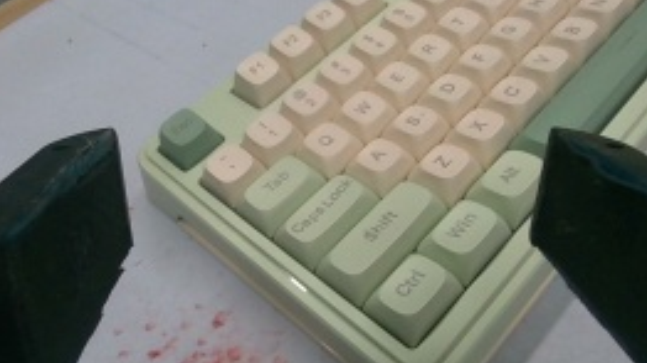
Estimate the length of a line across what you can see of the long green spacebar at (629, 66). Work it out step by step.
Real size ≈ 1.7 cm
Edges: (606, 44), (644, 79)
Apparent size = √((644 - 606)² + (79 - 44)²) = 52 px
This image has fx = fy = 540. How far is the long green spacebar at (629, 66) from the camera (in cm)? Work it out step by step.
Distance = focal length × real size / apparent size = 540 × 1.7 / 52 = 17.7 cm
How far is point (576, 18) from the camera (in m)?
0.19
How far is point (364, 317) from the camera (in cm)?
14.8
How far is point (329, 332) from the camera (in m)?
0.15
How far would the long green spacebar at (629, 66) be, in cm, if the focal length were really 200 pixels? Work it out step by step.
Distance = focal length × real size / apparent size = 200 × 1.7 / 52 = 6.5 cm
